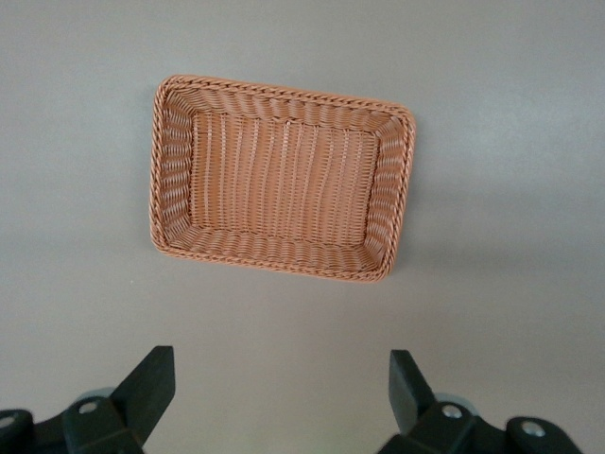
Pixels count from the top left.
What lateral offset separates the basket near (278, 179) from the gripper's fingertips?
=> 3.1 cm to the left
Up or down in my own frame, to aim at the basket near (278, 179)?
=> up
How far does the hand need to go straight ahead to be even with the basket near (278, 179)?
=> approx. 39.4 cm
